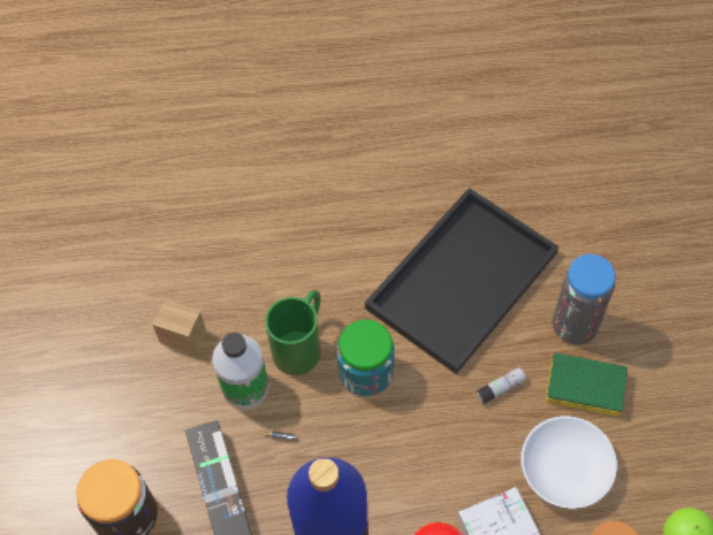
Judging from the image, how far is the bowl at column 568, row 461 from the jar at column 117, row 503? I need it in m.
0.58 m
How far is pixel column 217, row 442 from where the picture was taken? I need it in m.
1.48 m
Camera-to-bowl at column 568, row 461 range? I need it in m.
1.49 m
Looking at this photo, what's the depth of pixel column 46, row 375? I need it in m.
1.57 m
